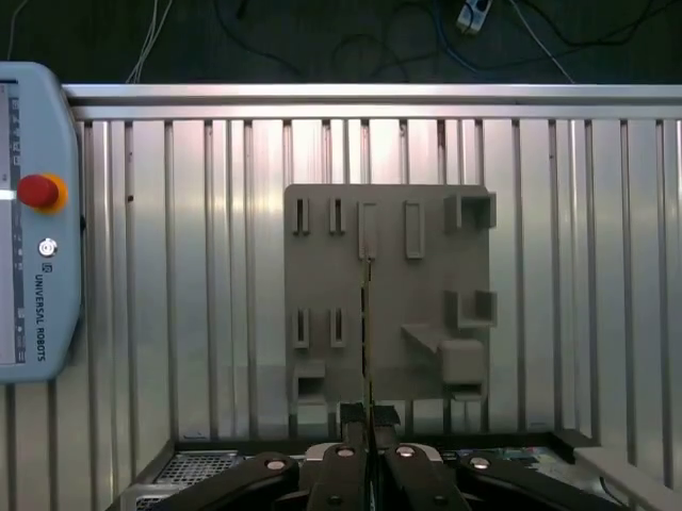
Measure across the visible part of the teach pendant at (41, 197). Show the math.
Physical size ≈ 28.9 cm
Opposite edges: (41, 65), (41, 380)
Apparent size = 380 - 65 = 315 px
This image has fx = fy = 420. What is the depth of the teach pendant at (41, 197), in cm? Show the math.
Distance = focal length × physical size / apparent size = 420 × 28.9 / 315 = 38.5 cm
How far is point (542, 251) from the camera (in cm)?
43.8
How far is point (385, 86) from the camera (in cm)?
43.2
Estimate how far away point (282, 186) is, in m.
0.427
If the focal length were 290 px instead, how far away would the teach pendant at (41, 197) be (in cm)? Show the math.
Distance = focal length × physical size / apparent size = 290 × 28.9 / 315 = 26.6 cm
